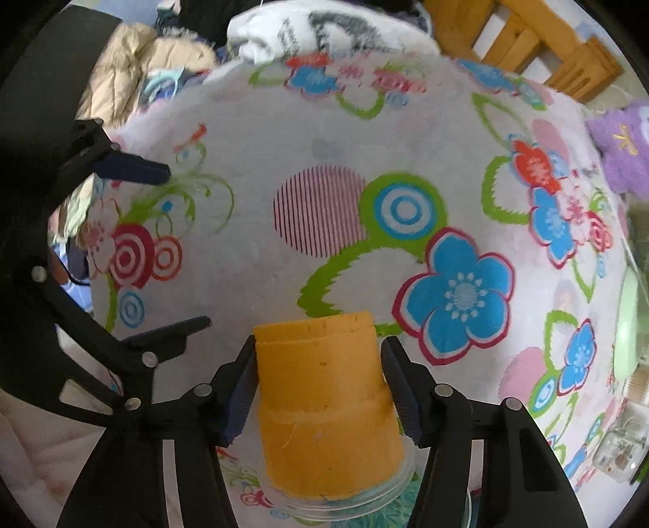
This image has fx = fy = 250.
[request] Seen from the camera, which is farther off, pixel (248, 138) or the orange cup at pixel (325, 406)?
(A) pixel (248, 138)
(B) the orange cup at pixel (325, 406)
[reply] (A)
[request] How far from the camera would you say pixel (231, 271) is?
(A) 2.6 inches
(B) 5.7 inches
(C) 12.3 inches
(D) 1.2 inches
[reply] (B)
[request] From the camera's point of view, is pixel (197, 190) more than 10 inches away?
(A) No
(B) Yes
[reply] (A)
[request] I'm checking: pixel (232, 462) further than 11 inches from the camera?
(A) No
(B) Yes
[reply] (A)
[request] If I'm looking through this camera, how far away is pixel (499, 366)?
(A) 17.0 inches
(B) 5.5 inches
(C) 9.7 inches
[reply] (B)
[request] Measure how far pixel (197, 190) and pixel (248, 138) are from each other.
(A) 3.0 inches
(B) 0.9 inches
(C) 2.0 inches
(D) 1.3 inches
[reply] (C)
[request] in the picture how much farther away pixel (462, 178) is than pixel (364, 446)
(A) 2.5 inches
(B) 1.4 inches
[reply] (A)
